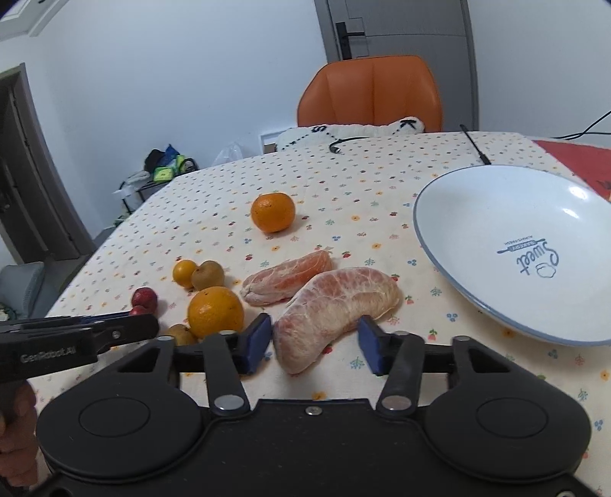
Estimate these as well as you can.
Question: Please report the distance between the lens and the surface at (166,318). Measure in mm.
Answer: Maybe 210 mm.

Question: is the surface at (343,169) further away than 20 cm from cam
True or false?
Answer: True

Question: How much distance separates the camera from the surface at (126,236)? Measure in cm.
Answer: 36.5 cm or so.

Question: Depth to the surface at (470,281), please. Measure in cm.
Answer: Depth: 17.1 cm.

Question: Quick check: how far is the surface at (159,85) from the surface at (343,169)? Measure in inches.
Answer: I'd say 71.3 in.

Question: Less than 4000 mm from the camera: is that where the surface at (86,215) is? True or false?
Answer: True

